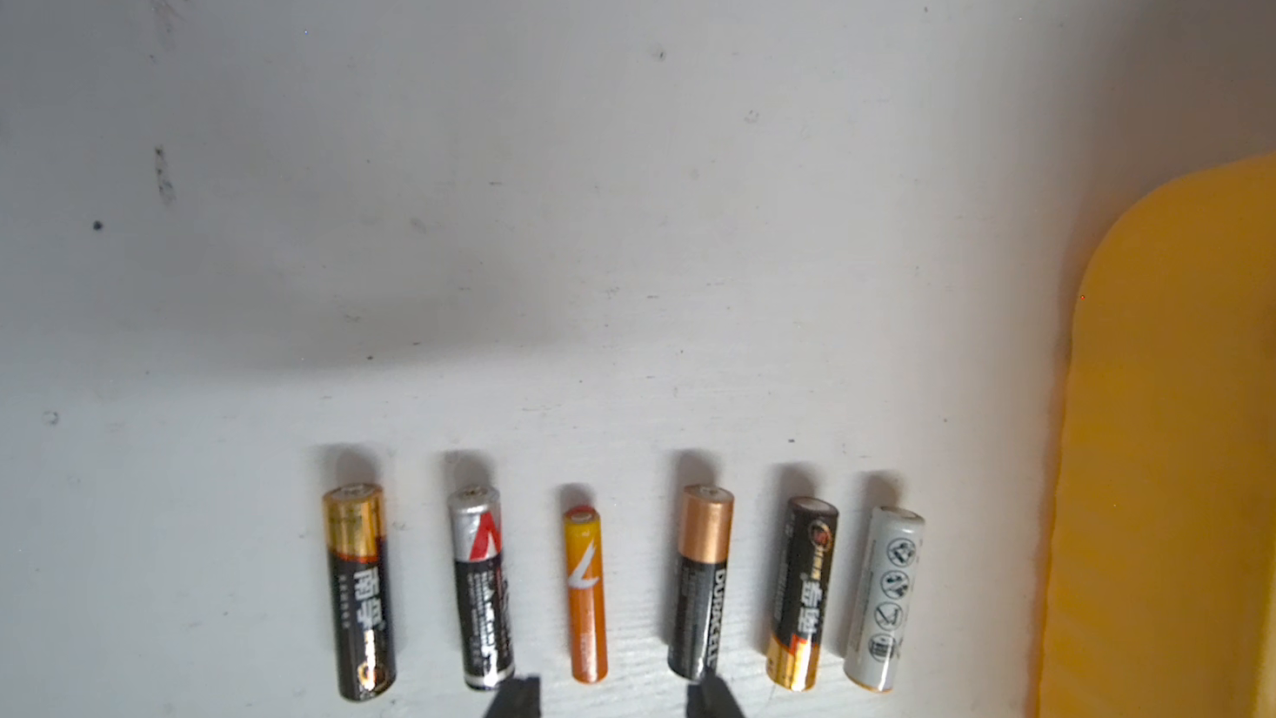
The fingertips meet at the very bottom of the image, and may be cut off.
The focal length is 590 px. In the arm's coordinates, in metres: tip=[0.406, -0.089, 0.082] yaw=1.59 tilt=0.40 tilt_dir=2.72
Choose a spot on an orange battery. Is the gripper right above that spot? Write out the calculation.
Orange battery: pixel (582, 522)
Spot straight below the gripper: (578, 550)
Error right in the image ~ 0.001 m
Error up in the image ~ 0.007 m
Image right, in the arm's axes = (cos(yaw), sin(yaw)) = (cos(1.59), sin(1.59)) = (-0.019, 1.000)
Image up, in the arm's axes = (-sin(yaw), cos(yaw)) = (-1.000, -0.019)
Move = error right * image right + error up * image up = 0.001 * (-0.019, 1.000) + 0.007 * (-1.000, -0.019) = (-0.007, 0.001) m
New position = tip + move = (0.406, -0.089) + (-0.007, 0.001) = (0.399, -0.088) m
Distance to move = sqrt((-0.007)**2 + 0.001**2) = 0.007 m
Lined up (within 0.02 m)? 0.007 < 0.02, so yes
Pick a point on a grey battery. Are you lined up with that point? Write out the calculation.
Grey battery: pixel (895, 526)
Spot straight below the gripper: (578, 550)
Error right in the image ~ 0.089 m
Error up in the image ~ 0.001 m
Image right, in the arm's axes = (cos(yaw), sin(yaw)) = (cos(1.59), sin(1.59)) = (-0.019, 1.000)
Image up, in the arm's axes = (-sin(yaw), cos(yaw)) = (-1.000, -0.019)
Move = error right * image right + error up * image up = 0.089 * (-0.019, 1.000) + 0.001 * (-1.000, -0.019) = (-0.003, 0.089) m
New position = tip + move = (0.406, -0.089) + (-0.003, 0.089) = (0.403, 0.000) m
Distance to move = sqrt((-0.003)**2 + 0.089**2) = 0.089 m
Lined up (within 0.02 m)? 0.089 >= 0.02, so no
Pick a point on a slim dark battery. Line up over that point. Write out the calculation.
Slim dark battery: pixel (356, 526)
Spot straight below the gripper: (578, 550)
Error right in the image ~ -0.054 m
Error up in the image ~ 0.011 m
Image right, in the arm's axes = (cos(yaw), sin(yaw)) = (cos(1.59), sin(1.59)) = (-0.019, 1.000)
Image up, in the arm's axes = (-sin(yaw), cos(yaw)) = (-1.000, -0.019)
Move = error right * image right + error up * image up = -0.054 * (-0.019, 1.000) + 0.011 * (-1.000, -0.019) = (-0.010, -0.054) m
New position = tip + move = (0.406, -0.089) + (-0.010, -0.054) = (0.396, -0.143) m
Distance to move = sqrt((-0.010)**2 + (-0.054)**2) = 0.055 m
Lined up already (within 0.02 m)? 0.055 >= 0.02, so no
